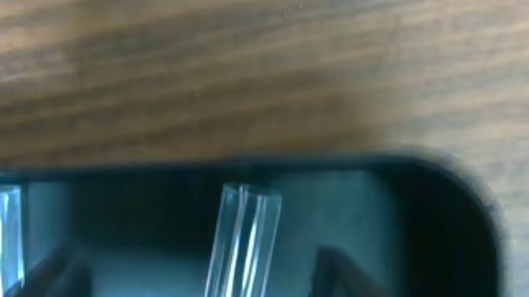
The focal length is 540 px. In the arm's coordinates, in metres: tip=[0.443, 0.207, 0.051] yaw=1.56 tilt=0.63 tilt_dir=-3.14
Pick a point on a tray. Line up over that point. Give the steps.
Tray: at (446, 222)
Going straight down, the gripper lands at: (222, 215)
Error right in the picture ≈ 0.059 m
Error up in the picture ≈ 0.001 m
Picture right, in the arm's axes = (cos(yaw), sin(yaw)) = (cos(1.56), sin(1.56)) = (0.011, 1.000)
Picture up, in the arm's axes = (-sin(yaw), cos(yaw)) = (-1.000, 0.011)
Move = error right × picture right + error up × picture up = 0.059 × (0.011, 1.000) + 0.001 × (-1.000, 0.011) = (0.000, 0.059) m
Target = tip + move = (0.443, 0.207) + (0.000, 0.059) = (0.443, 0.266) m
Length of the move = √(0.000² + 0.059²) = 0.059 m
Lined up already (within 0.02 m)? 0.059 ≥ 0.02, so no
